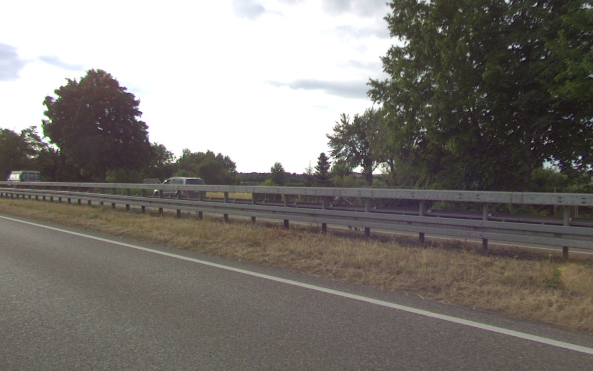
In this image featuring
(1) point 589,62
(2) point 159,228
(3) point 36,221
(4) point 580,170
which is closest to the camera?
(2) point 159,228

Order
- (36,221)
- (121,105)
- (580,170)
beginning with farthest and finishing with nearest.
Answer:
1. (121,105)
2. (580,170)
3. (36,221)

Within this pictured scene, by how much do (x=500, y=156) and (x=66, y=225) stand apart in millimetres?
17105

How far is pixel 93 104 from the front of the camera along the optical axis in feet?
155

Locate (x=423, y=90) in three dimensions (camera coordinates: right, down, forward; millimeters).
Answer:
(5920, -4246, 19233)

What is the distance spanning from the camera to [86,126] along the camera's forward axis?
46.9m

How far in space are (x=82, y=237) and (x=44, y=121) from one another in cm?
4573

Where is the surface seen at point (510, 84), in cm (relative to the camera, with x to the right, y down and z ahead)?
(889, -407, 1694)

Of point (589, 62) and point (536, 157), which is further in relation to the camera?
point (536, 157)

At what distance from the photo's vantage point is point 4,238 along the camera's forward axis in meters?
10.9

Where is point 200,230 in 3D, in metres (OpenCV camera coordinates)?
(-2.36, 1.06, 10.85)

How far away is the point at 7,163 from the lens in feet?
250

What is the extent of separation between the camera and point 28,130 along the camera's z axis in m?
77.2

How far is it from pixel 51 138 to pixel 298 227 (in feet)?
148

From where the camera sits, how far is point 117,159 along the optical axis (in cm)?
4809

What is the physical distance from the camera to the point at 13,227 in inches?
531

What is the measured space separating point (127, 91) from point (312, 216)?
4850 centimetres

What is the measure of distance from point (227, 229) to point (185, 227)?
43.4 inches

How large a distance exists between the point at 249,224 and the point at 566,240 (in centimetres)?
806

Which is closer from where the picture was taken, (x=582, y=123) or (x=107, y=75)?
(x=582, y=123)

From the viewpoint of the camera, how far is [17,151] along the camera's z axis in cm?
7479

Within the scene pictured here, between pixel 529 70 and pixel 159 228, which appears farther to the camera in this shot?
pixel 529 70

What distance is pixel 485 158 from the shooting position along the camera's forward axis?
19.2 m
